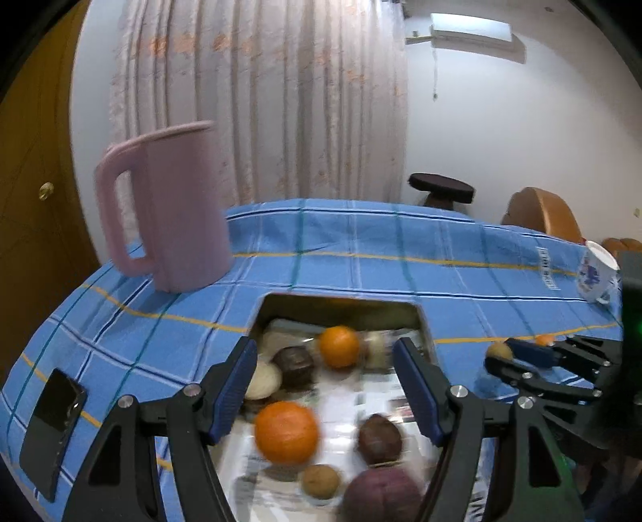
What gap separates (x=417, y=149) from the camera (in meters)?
2.19

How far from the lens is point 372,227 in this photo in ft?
1.23

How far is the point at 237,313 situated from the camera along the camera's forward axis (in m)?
0.27

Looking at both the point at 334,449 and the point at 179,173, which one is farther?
the point at 179,173

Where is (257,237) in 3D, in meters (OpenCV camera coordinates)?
(-0.108, -0.064, 0.392)

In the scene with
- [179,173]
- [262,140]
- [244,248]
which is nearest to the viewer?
[179,173]

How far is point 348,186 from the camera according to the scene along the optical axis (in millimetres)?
1697

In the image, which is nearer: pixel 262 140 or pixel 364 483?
pixel 364 483

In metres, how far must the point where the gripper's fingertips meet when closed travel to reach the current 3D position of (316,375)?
0.09

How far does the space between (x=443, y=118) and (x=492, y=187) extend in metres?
0.85

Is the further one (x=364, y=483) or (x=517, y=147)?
(x=517, y=147)

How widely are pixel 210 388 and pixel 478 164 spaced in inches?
106.89

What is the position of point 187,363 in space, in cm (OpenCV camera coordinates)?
(-13.0, 8.4, 20.1)

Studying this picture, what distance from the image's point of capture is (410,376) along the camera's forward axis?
9.4cm

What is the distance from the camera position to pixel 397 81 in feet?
5.49

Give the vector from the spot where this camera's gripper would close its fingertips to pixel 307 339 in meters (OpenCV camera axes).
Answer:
(-0.015, 0.026, 0.104)

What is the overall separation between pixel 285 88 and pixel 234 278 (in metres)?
1.12

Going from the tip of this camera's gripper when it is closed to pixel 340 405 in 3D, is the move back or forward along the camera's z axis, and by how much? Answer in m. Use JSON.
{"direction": "forward", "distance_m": 0.048}

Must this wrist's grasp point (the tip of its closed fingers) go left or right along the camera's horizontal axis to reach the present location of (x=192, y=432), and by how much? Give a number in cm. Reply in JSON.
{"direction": "left", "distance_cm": 3.9}

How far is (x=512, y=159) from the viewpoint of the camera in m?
1.68

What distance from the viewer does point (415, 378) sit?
8.9 cm

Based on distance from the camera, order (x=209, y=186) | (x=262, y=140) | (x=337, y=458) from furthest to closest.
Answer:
1. (x=262, y=140)
2. (x=209, y=186)
3. (x=337, y=458)

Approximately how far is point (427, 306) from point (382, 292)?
2.31 inches

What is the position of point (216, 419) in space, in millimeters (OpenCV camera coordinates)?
(-35, 47, 66)

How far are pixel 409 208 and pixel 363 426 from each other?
35.1 centimetres

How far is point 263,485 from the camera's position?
0.390 feet

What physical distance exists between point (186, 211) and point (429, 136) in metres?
2.58
